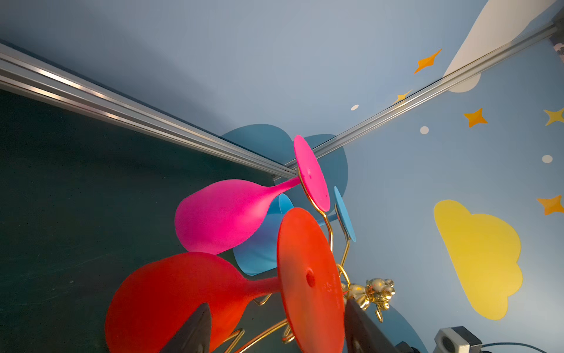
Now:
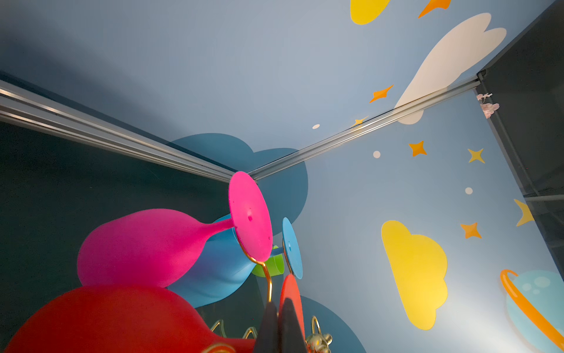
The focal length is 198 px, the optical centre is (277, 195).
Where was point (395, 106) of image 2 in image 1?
[444, 74]
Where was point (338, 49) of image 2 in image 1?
[379, 17]
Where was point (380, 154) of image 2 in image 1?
[429, 129]
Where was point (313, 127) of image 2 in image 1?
[351, 108]
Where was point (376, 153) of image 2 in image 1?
[424, 129]
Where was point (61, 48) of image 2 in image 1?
[147, 58]
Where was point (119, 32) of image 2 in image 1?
[187, 36]
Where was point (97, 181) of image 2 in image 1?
[168, 171]
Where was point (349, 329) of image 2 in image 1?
[401, 317]
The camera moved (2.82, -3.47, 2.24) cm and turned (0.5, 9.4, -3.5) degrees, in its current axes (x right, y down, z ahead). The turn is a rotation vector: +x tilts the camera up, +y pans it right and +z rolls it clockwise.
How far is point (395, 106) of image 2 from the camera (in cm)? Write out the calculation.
Match in image 1: (444, 74)
Lens distortion: small, but non-square pixels can throw off triangulation
Depth by eye ≈ 68.7 cm
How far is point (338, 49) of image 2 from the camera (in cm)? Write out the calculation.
Match in image 1: (379, 17)
Lens distortion: small, but non-square pixels can throw off triangulation
Depth by eye ≈ 35.7 cm
